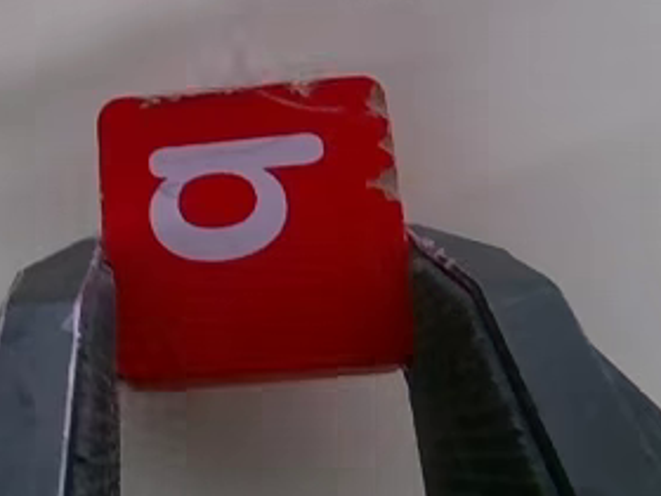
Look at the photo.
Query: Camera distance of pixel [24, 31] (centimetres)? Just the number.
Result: 11.7
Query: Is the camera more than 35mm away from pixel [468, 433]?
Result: yep
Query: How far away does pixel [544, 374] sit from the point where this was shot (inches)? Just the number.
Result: 2.8
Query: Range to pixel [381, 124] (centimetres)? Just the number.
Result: 9.9
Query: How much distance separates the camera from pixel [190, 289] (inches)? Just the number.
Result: 3.6
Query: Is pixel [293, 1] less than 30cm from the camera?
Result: yep
